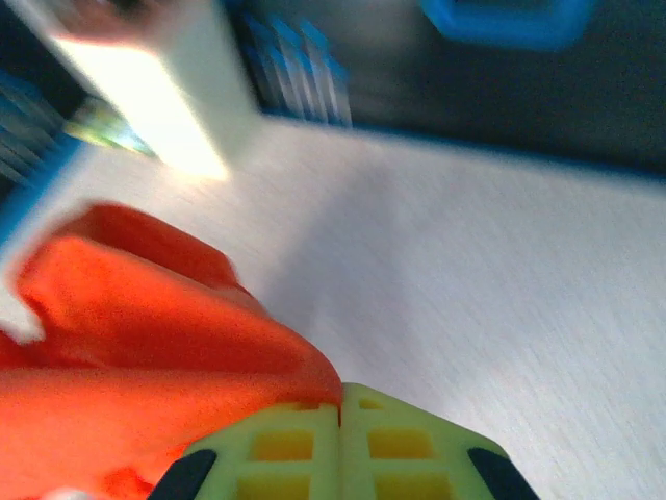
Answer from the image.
Is the distance from the camera to the point at (x=305, y=176) greater than the distance to the point at (x=523, y=42)?
Answer: Yes.
Which is further off, the point at (x=543, y=38) or the point at (x=60, y=176)?
Answer: The point at (x=60, y=176).
The point at (x=523, y=42) and the point at (x=543, y=38): distance?
Answer: 0.7 inches.
Tell me the distance from the camera to the point at (x=470, y=148).
Answer: 20.1 inches.
